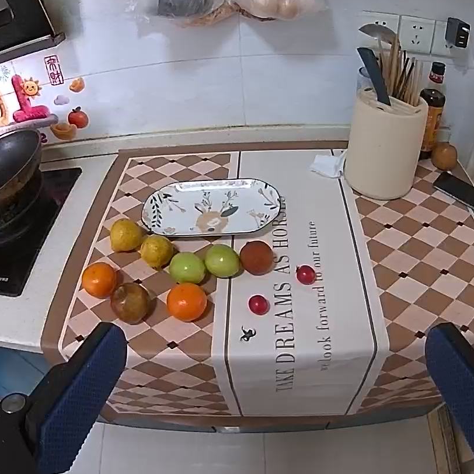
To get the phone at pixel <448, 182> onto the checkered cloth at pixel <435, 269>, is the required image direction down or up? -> down
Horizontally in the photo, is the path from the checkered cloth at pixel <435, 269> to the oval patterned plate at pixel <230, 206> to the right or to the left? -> left
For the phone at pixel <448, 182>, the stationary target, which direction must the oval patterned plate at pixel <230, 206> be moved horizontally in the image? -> right
